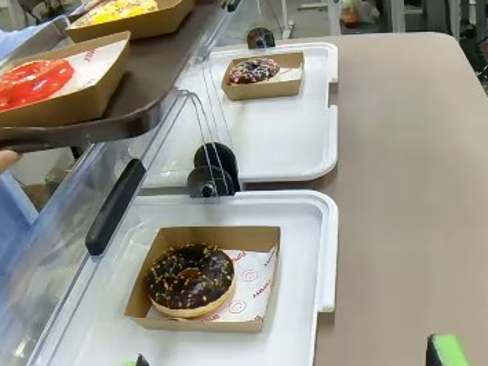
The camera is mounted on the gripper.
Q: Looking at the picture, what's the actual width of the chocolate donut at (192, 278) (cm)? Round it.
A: The chocolate donut at (192, 278): about 9 centimeters.
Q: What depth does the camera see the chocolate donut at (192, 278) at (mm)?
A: 512 millimeters from the camera.
